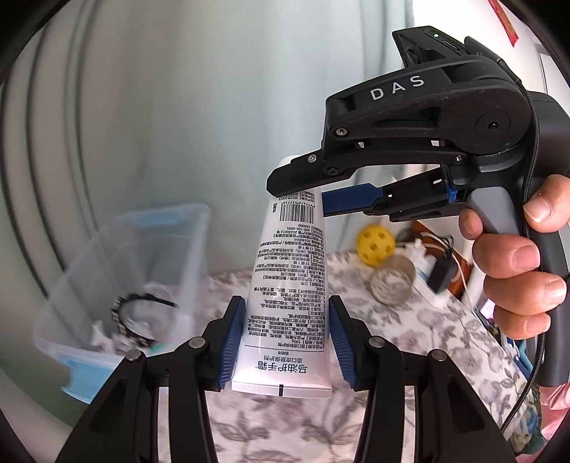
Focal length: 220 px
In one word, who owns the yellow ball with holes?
Unknown
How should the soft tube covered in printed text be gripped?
Hold it gently but securely so that its contents aren't squeezed out.
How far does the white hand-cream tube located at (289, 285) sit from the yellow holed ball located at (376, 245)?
37.1 centimetres
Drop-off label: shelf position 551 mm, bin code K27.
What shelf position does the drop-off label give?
The label gives a shelf position of 551 mm.
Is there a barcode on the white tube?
Yes, there is a barcode near the top of the tube.
